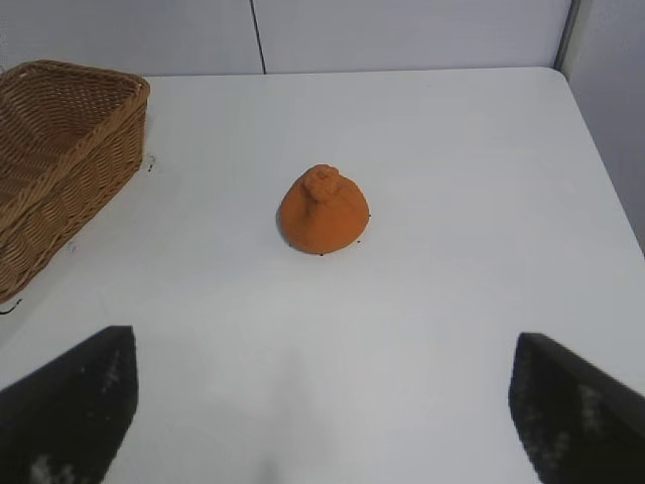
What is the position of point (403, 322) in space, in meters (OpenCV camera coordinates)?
(0.063, 0.075, 0.422)

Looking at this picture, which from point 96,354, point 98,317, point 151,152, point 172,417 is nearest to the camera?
point 96,354

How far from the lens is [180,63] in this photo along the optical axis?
0.715m

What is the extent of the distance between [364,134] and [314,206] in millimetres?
181

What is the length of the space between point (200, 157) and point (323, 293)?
24.5 centimetres

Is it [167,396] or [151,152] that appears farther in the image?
[151,152]

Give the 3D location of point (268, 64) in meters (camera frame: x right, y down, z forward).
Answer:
(-0.078, -0.228, 0.710)

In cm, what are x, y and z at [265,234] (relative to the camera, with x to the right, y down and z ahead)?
(-5.8, 0.3, 49.9)

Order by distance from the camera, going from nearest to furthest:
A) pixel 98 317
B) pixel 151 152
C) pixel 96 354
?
1. pixel 96 354
2. pixel 98 317
3. pixel 151 152

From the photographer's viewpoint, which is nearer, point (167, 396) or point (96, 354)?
point (96, 354)

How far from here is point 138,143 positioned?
54.7cm

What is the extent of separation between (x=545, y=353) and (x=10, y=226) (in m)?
0.426

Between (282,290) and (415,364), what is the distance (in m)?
0.129

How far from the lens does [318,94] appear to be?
675 millimetres

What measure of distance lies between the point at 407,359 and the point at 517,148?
30.0cm

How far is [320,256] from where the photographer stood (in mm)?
476

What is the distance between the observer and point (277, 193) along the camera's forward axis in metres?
0.541

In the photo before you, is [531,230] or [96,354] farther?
[531,230]

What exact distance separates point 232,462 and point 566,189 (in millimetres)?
405

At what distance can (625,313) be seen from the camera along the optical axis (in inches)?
16.51

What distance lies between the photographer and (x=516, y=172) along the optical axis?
547 mm

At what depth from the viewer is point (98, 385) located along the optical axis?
0.101 metres

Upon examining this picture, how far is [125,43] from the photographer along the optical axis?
69.8 cm
